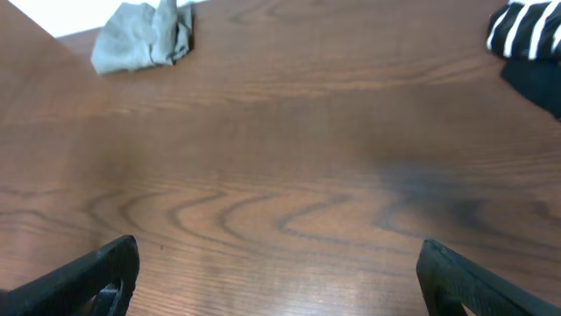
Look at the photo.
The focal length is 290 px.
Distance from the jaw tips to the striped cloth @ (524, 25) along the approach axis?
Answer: 12.2 inches
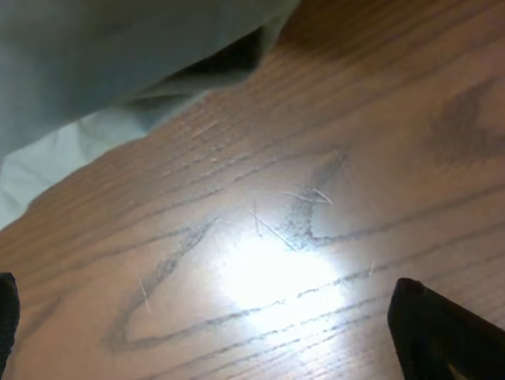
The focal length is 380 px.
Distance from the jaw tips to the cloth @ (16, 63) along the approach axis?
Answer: 2.6 inches
